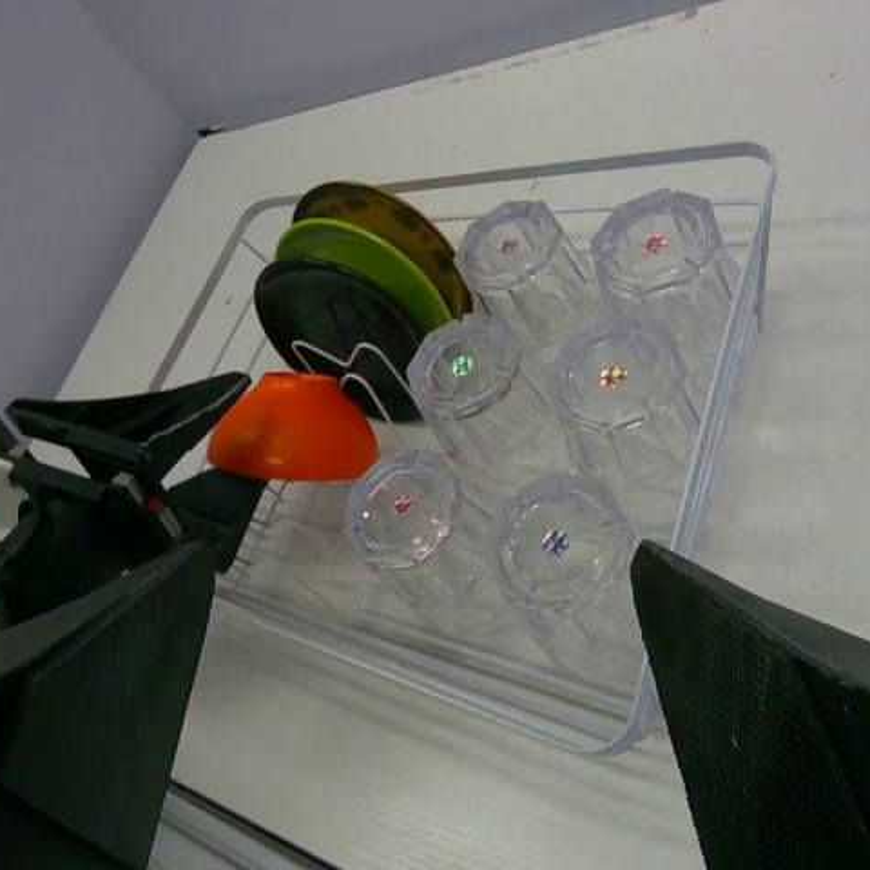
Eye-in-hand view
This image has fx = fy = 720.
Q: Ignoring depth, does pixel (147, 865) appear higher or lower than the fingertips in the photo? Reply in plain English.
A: Pixel (147, 865) is lower in the photo.
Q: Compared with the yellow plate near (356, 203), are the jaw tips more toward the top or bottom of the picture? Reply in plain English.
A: The jaw tips are nearer the bottom of the picture than the yellow plate near (356, 203).
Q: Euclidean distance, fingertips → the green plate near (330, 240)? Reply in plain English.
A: The straight-line distance between the gripper tips and the green plate near (330, 240) is 34.0 cm.
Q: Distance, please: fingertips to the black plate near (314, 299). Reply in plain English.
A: Distance from the claw tips to the black plate near (314, 299) is estimated at 34.5 cm.
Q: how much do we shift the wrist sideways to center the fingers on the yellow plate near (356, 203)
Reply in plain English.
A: The lateral offset of the yellow plate near (356, 203) from the gripper fingertips is 4.3 cm left.
